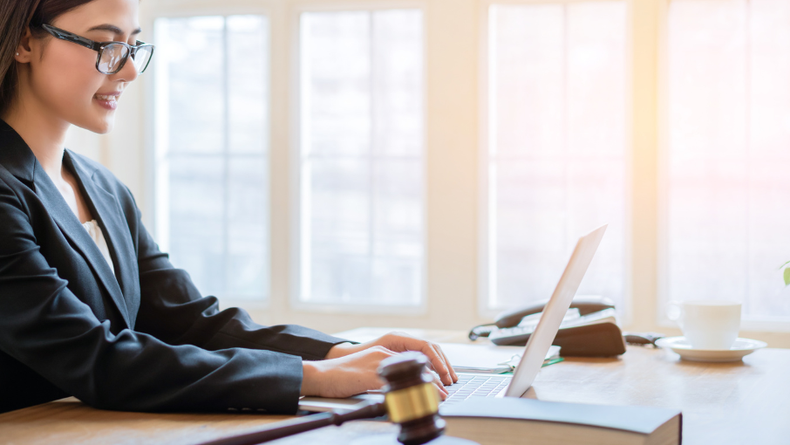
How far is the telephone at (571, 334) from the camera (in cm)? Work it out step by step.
Edges: (469, 332), (621, 332)
Real size across the view: about 32.2 cm
Size in the image = 621 - 469 = 152 px
Focal length: about 850 px
Depth = focal length * real size / size in the image = 850 * 32.2 / 152 = 180.1 cm
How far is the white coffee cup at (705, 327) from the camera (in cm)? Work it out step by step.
Edges: (669, 314), (741, 314)
Real size across the view: about 14.3 cm
Size in the image = 741 - 669 = 72 px
Depth = focal length * real size / size in the image = 850 * 14.3 / 72 = 168.8 cm
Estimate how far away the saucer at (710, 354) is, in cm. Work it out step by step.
Edges: (655, 343), (765, 346)
Real size across the view: about 21.7 cm
Size in the image = sqrt((765 - 655)^2 + (346 - 343)^2) = 110 px
Depth = focal length * real size / size in the image = 850 * 21.7 / 110 = 167.7 cm
